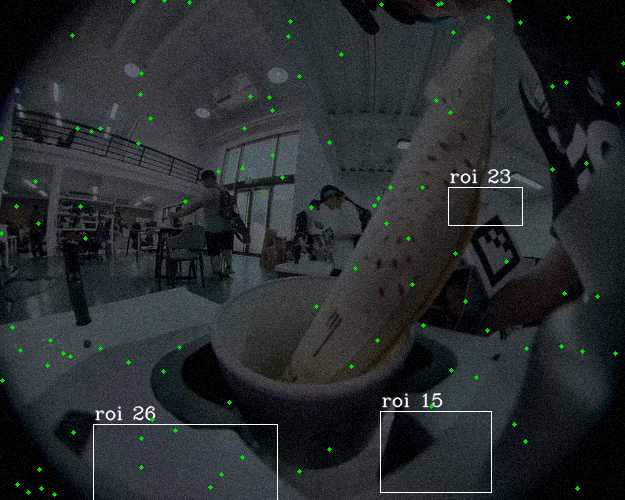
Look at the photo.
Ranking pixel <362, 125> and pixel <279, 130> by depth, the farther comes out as pixel <279, 130>.
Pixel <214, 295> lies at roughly 4.8 feet from the camera.
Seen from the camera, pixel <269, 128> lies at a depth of 13.4 feet.
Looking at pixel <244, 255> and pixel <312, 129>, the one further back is pixel <244, 255>.
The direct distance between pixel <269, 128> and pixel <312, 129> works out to 5.2 feet.
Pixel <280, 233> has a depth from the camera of 14.8 feet.
